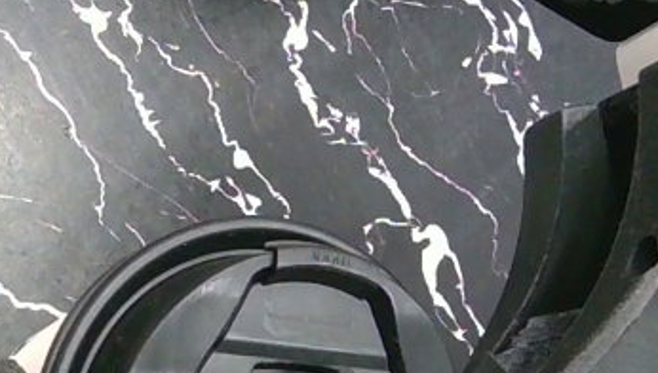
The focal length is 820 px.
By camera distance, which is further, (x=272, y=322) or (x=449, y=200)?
(x=449, y=200)

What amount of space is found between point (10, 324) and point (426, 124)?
19.1 centimetres

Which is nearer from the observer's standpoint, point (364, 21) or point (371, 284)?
point (371, 284)

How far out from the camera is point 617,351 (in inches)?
6.51

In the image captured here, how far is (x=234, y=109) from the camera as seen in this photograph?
0.30m

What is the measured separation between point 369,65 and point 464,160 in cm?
5.8

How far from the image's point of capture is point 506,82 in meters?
0.39

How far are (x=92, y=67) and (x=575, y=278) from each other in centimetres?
16.3

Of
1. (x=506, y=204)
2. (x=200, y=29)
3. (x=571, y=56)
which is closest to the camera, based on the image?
(x=200, y=29)

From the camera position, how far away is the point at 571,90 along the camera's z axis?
16.19 inches

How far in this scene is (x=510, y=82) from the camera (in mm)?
388

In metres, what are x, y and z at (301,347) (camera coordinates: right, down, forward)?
(-0.005, 0.028, 0.142)

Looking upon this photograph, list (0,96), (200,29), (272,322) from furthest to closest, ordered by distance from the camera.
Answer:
(200,29) → (0,96) → (272,322)

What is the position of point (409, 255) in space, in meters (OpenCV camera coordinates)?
(0.031, 0.028, 0.332)

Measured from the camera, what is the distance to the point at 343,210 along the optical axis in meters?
0.32

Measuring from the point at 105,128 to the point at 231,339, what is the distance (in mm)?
150

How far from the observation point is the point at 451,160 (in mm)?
356

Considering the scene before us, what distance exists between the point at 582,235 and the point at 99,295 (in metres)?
0.12

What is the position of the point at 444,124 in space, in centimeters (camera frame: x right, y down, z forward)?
(4.6, -2.4, 35.8)

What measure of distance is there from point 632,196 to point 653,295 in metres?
0.02

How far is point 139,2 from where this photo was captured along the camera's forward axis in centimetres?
28.6

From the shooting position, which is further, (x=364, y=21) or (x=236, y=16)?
(x=364, y=21)

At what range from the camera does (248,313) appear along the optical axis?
0.14 meters
